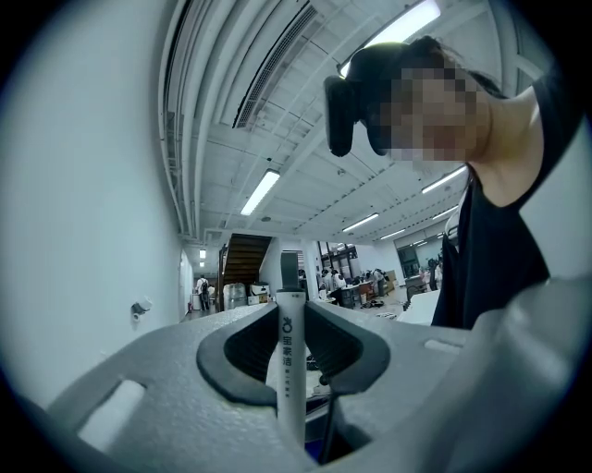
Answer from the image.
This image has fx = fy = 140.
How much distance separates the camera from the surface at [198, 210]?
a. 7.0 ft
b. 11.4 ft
a
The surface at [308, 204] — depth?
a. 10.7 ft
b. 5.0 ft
a
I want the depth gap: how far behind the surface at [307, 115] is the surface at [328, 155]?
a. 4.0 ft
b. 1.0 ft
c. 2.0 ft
c
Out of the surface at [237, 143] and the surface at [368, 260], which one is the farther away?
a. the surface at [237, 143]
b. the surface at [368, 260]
b
